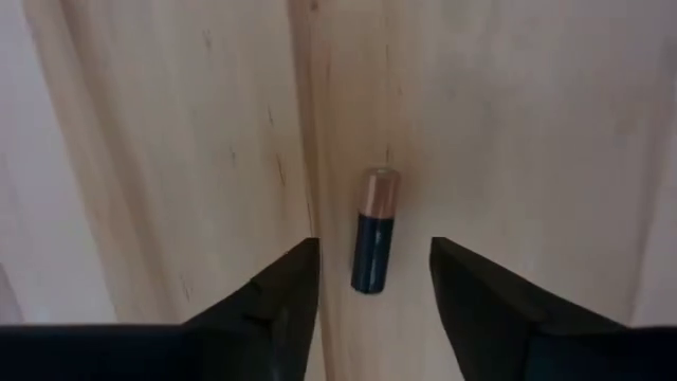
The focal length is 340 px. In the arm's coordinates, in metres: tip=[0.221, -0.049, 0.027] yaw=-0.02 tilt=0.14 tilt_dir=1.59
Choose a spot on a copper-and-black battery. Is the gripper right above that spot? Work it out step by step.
Copper-and-black battery: pixel (372, 230)
Spot straight below the gripper: (368, 232)
Gap right in the picture ≈ 0.002 m
Gap up in the picture ≈ 0.001 m
Picture right, in the arm's axes = (cos(yaw), sin(yaw)) = (cos(-0.02), sin(-0.02)) = (1.000, -0.020)
Picture up, in the arm's axes = (-sin(yaw), cos(yaw)) = (0.020, 1.000)
Move = gap right · picture right + gap up · picture up = 0.002 · (1.000, -0.020) + 0.001 · (0.020, 1.000) = (0.002, 0.001) m
New position = tip + move = (0.221, -0.049) + (0.002, 0.001) = (0.223, -0.048) m
Distance to move = √(0.002² + 0.001²) = 0.002 m
Lined up (within 0.02 m)? 0.002 < 0.02, so yes
